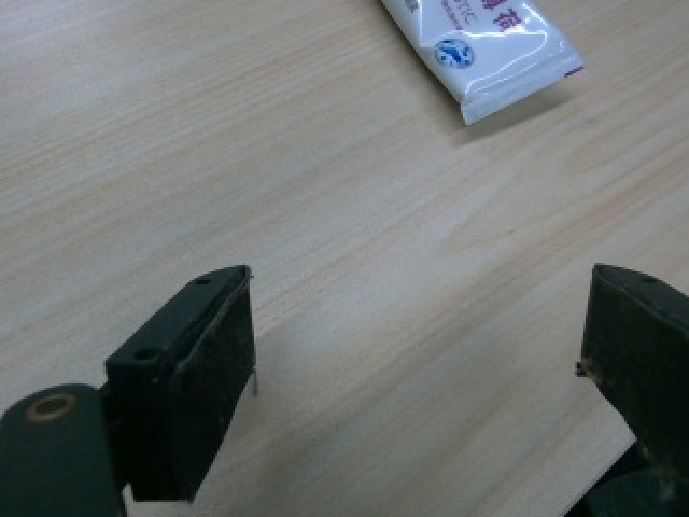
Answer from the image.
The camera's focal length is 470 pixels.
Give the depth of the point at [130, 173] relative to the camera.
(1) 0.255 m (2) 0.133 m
2
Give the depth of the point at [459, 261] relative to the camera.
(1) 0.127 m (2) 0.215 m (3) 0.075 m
1
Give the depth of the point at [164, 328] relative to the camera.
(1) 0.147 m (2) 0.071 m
2
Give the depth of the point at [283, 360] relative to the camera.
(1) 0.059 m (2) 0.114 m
2
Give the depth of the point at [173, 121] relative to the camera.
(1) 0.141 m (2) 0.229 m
1
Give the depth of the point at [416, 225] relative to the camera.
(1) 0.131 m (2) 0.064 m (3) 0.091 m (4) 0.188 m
1
